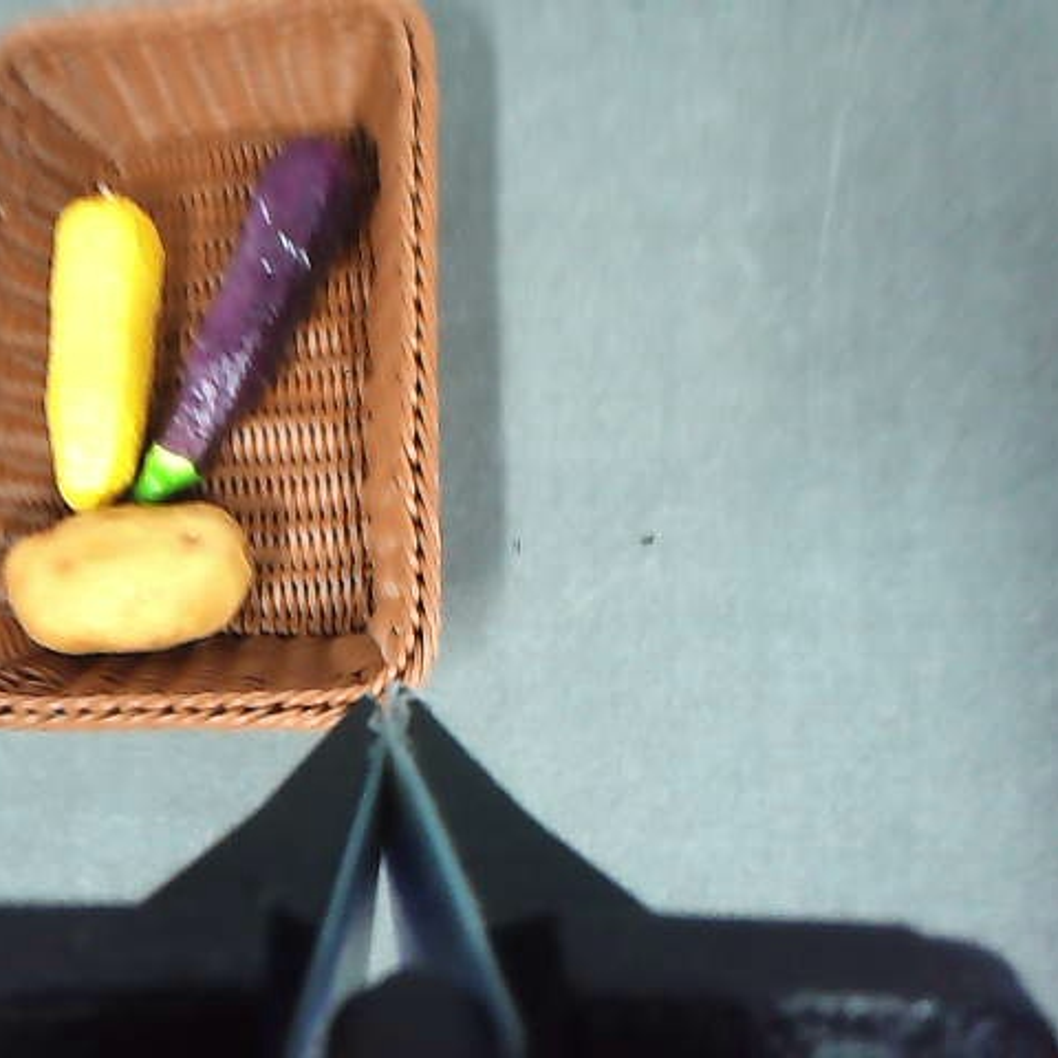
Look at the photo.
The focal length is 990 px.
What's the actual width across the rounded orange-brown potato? 5.4 centimeters
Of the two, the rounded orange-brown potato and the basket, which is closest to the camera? the rounded orange-brown potato
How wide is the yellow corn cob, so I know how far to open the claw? 3.8 centimeters
